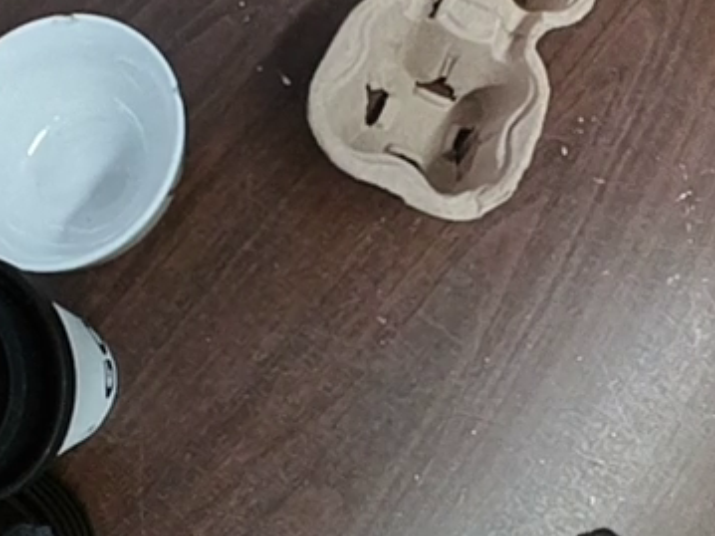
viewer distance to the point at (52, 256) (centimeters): 26.0
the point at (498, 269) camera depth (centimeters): 33.0
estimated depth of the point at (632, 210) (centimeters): 34.1
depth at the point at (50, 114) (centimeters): 29.7
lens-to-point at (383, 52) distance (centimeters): 32.6
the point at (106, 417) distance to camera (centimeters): 29.9
